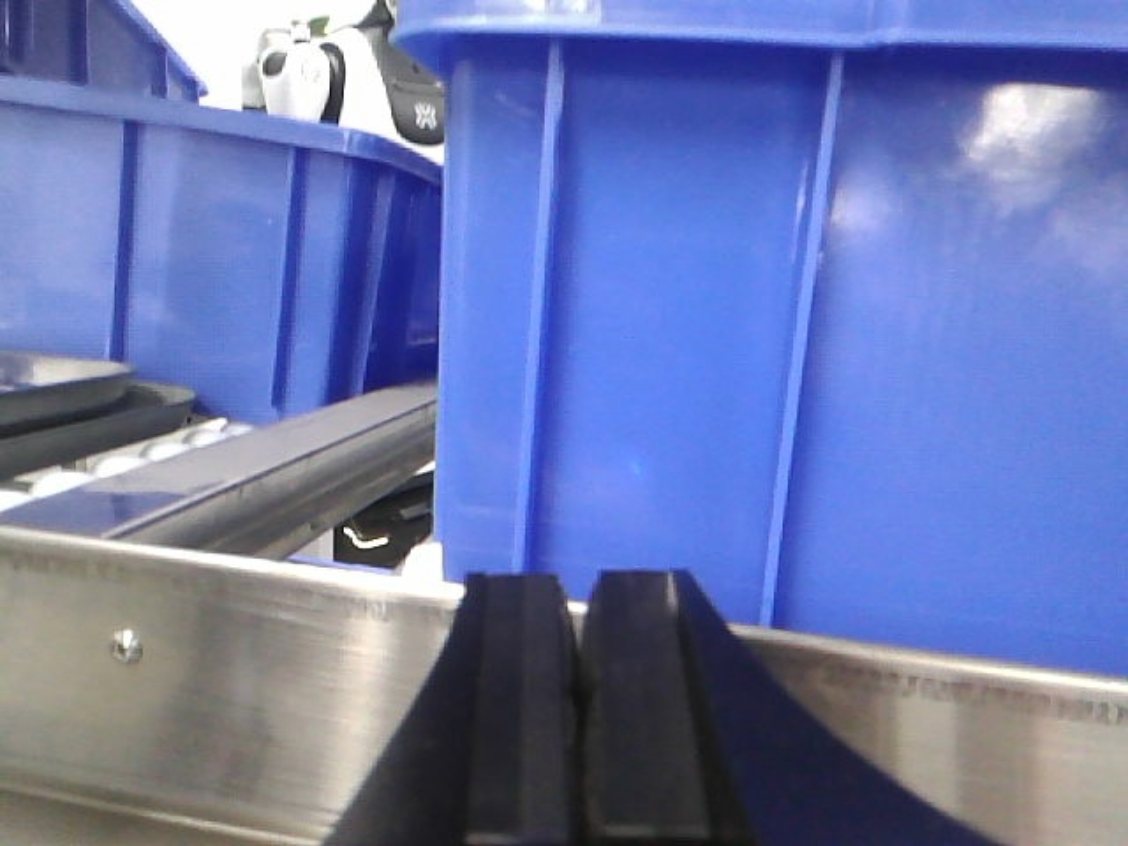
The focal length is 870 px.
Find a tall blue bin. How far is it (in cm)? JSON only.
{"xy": [249, 256], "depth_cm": 47.9}
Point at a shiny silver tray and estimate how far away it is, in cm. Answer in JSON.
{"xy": [198, 697], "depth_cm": 22.1}
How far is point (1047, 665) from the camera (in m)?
0.218
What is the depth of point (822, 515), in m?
0.221
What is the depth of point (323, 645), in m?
0.221
